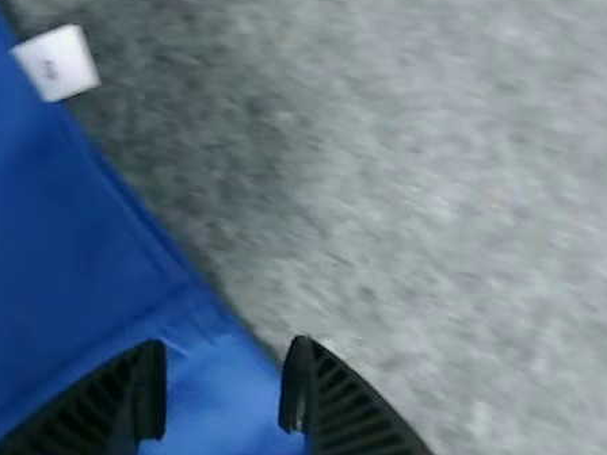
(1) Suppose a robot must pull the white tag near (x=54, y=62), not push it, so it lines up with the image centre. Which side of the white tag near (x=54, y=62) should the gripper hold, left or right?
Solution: Right.
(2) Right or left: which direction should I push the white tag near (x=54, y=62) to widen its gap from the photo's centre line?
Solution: Left.
